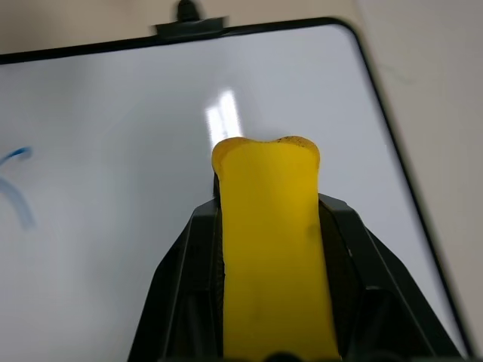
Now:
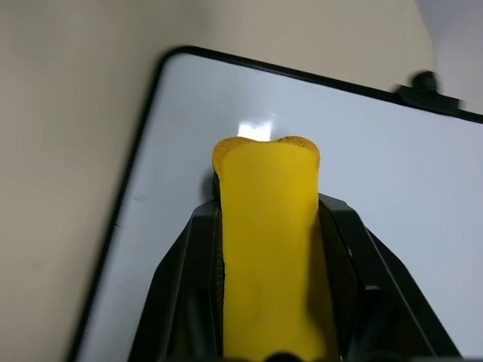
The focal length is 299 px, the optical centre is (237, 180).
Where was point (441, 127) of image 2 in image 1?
[220, 56]
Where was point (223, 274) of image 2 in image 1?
on the gripper
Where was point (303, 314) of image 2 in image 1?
moved
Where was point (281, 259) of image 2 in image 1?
moved
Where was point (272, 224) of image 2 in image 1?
moved
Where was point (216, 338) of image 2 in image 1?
on the gripper
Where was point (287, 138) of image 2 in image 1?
on the gripper
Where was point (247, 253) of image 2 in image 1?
moved
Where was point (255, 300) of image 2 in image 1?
moved
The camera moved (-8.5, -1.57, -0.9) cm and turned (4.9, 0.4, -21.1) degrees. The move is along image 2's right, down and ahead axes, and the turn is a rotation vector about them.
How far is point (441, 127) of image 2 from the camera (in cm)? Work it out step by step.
Same point in image 1: (220, 56)
Lens distortion: small
Without the rotation = (220, 56) rotated by (-4.9, -0.4, 21.1) degrees = (258, 86)
Parallax in x = 258 - 441 = -183 px
Pixels from centre = 258 - 237 = 21 px
Depth = (focal length * move right - pixels from centre * move ahead) / parallax = (299 * (-8.5) - 21 * (-0.9)) / (-183) = (-2541.5 - (-18.9)) / (-183) = -2522.6 / (-183) = 13.8 cm
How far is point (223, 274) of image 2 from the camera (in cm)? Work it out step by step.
Same point in image 1: it moves with the camera, so can't triangulate
Depth by eye: about 7.8 cm
